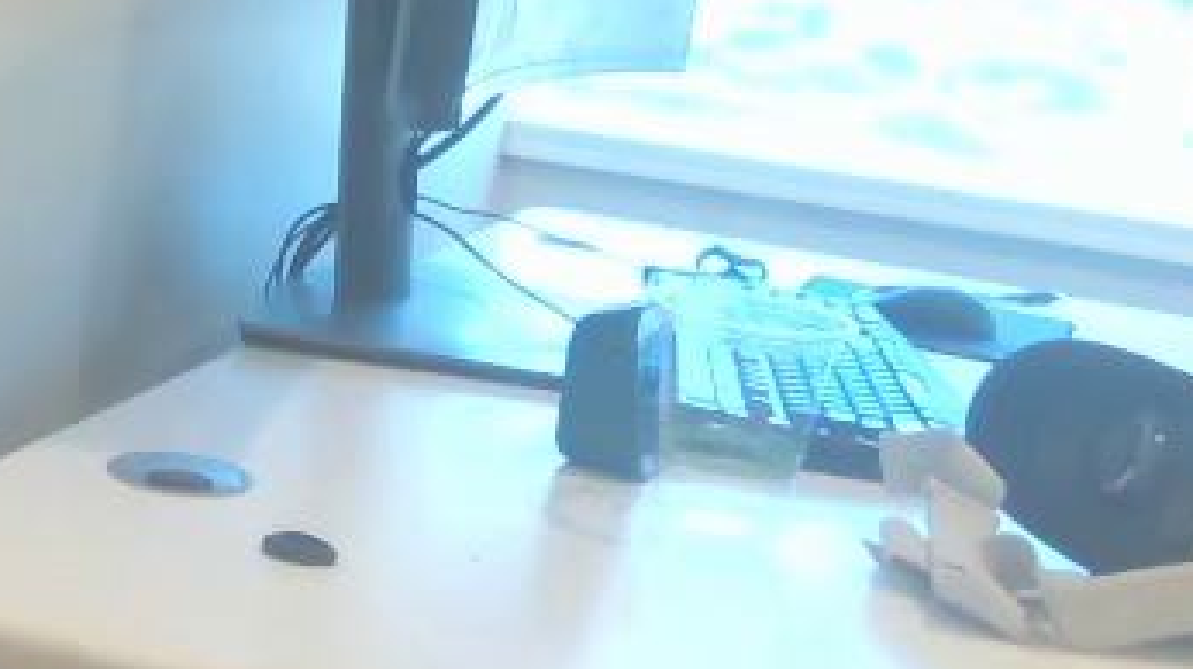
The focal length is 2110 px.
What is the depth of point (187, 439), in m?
1.043
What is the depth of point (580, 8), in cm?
137.4
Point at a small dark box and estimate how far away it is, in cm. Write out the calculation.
Position in the image: (612, 394)
Opposite edges: (608, 312), (608, 477)
Span in the image = 477 - 312 = 165 px
True span ~ 8.4 cm
Distance = focal length * true span / span in the image = 2110 * 8.4 / 165 = 107.4 cm
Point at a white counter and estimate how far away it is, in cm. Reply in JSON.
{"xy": [336, 618], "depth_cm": 81.4}
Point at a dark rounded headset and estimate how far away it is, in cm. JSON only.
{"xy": [1118, 453], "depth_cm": 99.8}
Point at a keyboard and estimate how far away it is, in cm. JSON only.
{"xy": [801, 387], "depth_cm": 121.7}
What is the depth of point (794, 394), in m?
1.188
